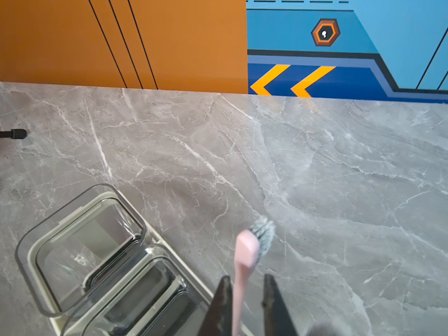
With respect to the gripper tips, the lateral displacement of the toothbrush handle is 2 mm to the left.
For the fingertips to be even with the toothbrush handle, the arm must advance 8 mm.
